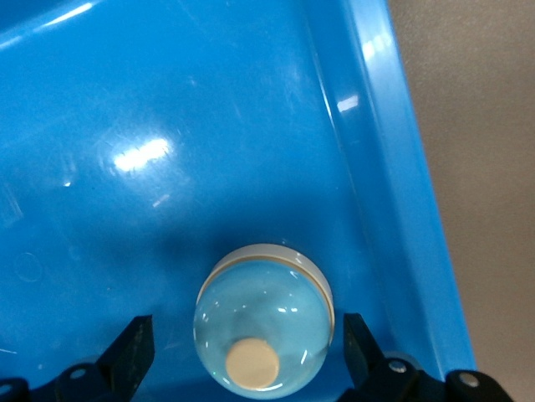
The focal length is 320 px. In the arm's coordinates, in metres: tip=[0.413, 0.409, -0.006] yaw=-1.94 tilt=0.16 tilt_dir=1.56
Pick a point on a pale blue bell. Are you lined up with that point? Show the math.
Pale blue bell: pixel (263, 331)
Going straight down, the gripper lands at: (248, 320)
Error right in the image ≈ 0.014 m
Error up in the image ≈ 0.017 m (measured in the arm's xy plane; from this camera angle, the point appears below the landing spot)
Image right, in the arm's axes = (cos(yaw), sin(yaw)) = (cos(-1.94), sin(-1.94)) = (-0.361, -0.933)
Image up, in the arm's axes = (-sin(yaw), cos(yaw)) = (0.933, -0.361)
Move = error right × image right + error up × image up = 0.014 × (-0.361, -0.933) + 0.017 × (0.933, -0.361) = (0.011, -0.019) m
New position = tip + move = (0.413, 0.409) + (0.011, -0.019) = (0.424, 0.390) m
Distance to move = √(0.011² + (-0.019)²) = 0.022 m
Lined up (within 0.02 m)? 0.022 ≥ 0.02, so no
